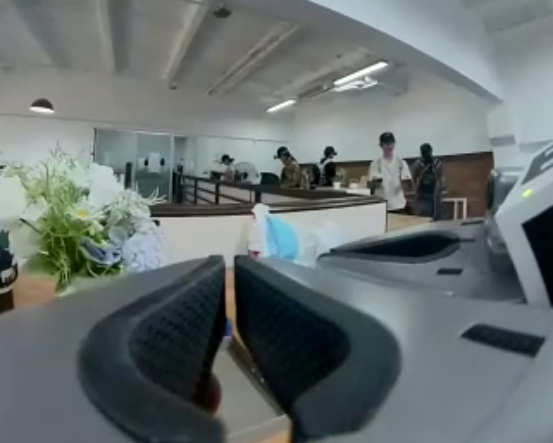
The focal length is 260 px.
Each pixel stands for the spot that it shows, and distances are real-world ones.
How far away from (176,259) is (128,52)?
16.692 feet

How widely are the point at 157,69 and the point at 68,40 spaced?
6.708 ft

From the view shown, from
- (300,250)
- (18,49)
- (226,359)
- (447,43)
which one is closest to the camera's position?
(300,250)

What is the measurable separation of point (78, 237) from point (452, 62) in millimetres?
3201

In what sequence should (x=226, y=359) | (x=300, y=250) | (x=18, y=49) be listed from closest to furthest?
(x=300, y=250) < (x=226, y=359) < (x=18, y=49)

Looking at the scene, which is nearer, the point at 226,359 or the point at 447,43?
the point at 226,359

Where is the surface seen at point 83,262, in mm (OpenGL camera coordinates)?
(-168, -48, -202)

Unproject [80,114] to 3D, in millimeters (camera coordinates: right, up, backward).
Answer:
(-4196, 2050, -4207)

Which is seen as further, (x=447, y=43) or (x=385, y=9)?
(x=447, y=43)

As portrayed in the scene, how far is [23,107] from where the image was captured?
3537mm

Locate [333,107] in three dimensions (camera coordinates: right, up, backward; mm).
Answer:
(1406, 2545, -5662)

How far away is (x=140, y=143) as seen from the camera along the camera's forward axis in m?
5.23

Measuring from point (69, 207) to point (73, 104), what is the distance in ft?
20.18

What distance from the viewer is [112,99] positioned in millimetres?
4482

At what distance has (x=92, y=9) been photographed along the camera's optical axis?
2341mm

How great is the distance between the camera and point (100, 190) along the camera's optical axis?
207 millimetres

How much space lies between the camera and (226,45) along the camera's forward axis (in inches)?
153.68

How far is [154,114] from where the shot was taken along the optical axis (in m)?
5.06

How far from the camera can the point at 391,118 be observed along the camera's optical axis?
4935 millimetres

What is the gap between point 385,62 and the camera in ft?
12.32

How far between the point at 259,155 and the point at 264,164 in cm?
24.0

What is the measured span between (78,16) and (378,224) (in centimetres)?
489.3

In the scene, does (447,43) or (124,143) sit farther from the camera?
(124,143)
